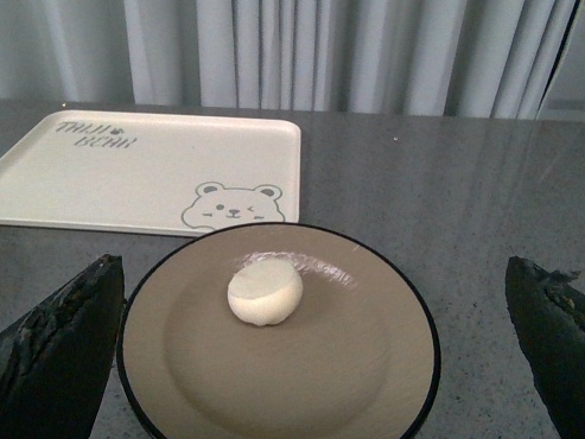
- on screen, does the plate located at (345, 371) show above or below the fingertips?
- below
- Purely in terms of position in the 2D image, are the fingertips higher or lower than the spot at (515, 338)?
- higher
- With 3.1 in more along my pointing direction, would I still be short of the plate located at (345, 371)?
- yep
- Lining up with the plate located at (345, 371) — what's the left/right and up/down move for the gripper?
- 1.9 in to the right and 9.0 in down
